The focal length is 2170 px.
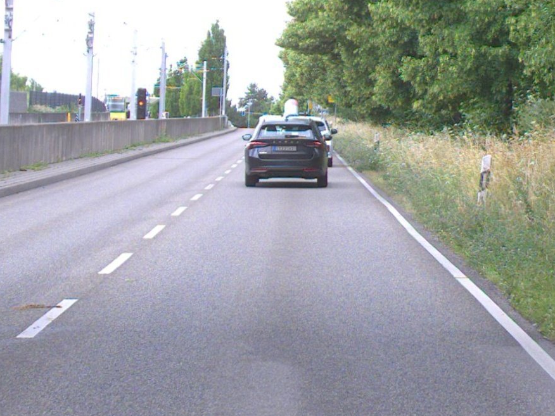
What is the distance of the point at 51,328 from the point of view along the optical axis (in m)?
15.6

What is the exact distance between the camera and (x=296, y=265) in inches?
872

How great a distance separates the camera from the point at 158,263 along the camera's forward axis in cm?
2225

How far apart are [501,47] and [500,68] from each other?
0.43m

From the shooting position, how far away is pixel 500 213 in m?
24.8

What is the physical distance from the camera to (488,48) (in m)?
38.8

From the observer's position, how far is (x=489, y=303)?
59.1ft

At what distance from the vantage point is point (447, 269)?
21.8 meters

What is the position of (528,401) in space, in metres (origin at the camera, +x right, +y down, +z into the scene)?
(1.35, 1.03, 11.68)

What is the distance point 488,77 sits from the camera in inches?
1557

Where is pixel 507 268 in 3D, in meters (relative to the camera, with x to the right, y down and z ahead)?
(2.16, 0.57, 20.41)

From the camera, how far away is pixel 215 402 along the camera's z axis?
11.6m

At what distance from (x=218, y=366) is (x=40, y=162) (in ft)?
120

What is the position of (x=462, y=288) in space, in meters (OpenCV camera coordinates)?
(1.66, 0.72, 19.47)
